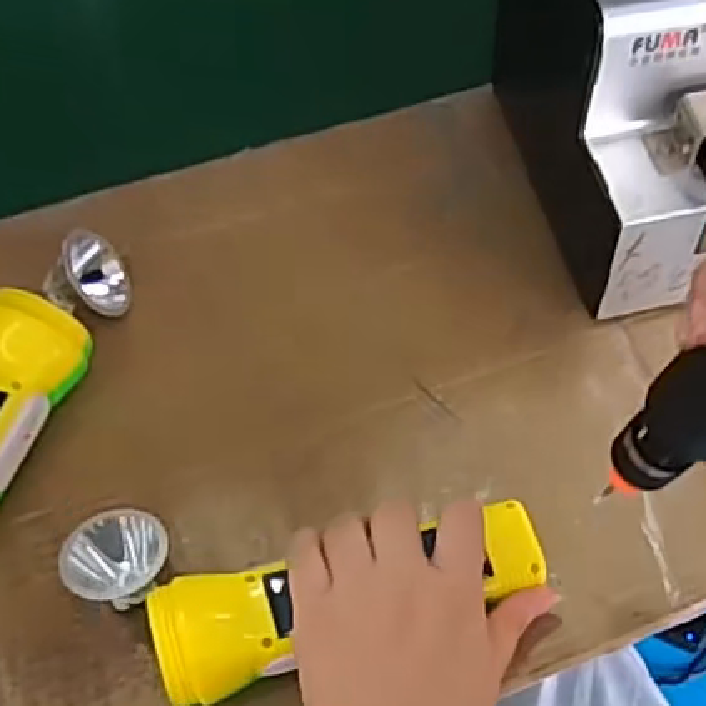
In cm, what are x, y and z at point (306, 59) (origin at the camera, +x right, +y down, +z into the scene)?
(-4.7, -31.8, 114.8)

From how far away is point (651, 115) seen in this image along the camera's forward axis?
1.575ft

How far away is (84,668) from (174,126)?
82.0 cm

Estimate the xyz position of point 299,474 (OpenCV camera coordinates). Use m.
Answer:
(-0.025, 0.059, 0.486)

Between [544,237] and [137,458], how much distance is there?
24.1 centimetres

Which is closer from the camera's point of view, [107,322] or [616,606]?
[616,606]

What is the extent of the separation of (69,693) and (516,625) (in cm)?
19.2

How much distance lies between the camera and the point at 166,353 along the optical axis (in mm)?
524

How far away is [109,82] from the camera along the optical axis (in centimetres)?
112.1

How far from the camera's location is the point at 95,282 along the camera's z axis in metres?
0.52

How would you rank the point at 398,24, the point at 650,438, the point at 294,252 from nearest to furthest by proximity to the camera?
1. the point at 650,438
2. the point at 294,252
3. the point at 398,24

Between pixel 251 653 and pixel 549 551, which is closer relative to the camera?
pixel 251 653

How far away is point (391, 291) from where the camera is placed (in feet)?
1.76

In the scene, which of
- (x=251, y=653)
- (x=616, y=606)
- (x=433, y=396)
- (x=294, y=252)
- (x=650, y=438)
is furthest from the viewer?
(x=294, y=252)

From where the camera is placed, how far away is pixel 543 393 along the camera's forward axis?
0.49 meters

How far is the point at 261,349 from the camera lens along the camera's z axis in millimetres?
527

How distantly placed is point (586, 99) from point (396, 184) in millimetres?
137

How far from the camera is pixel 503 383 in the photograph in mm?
500

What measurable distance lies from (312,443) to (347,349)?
0.182 feet

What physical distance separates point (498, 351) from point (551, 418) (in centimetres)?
4.9

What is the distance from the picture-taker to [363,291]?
1.769ft

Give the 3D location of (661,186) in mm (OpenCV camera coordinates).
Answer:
(146, -79, 468)

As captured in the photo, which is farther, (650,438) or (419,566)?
(419,566)
